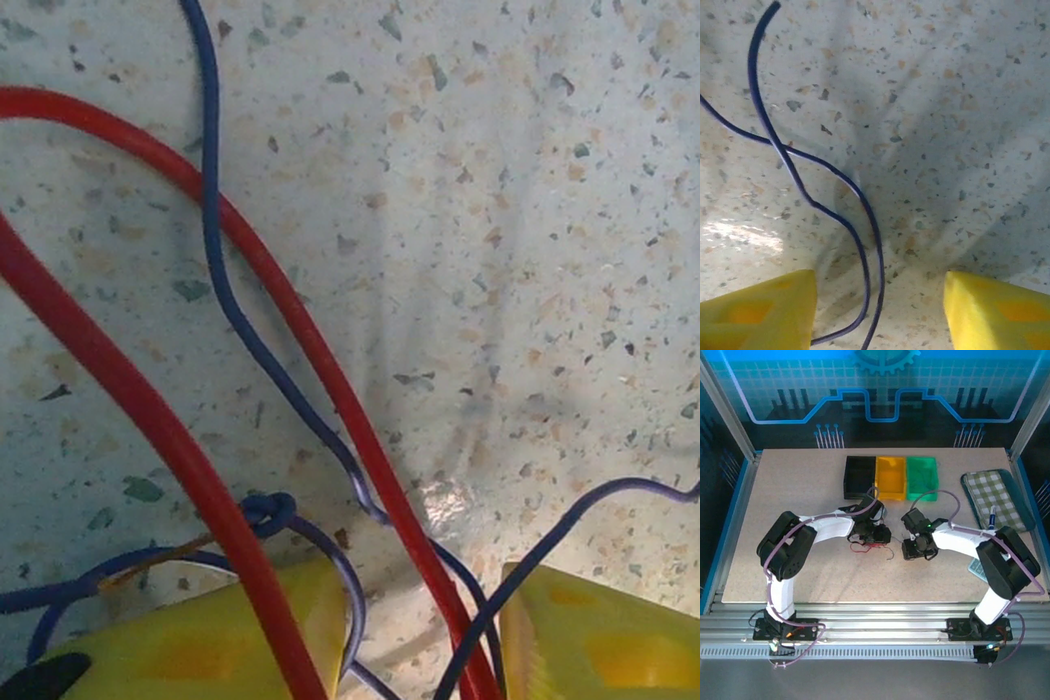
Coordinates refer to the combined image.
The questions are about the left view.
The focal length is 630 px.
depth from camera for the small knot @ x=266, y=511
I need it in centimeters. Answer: approximately 8.9 centimeters
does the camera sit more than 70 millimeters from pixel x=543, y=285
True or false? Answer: true
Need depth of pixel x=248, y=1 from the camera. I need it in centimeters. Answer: approximately 7.9 centimeters
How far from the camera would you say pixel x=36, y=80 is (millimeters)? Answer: approximately 73 millimeters
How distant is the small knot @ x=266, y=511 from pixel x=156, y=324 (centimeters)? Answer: approximately 3.0 centimeters
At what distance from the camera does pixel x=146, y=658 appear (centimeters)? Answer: approximately 6.6 centimeters
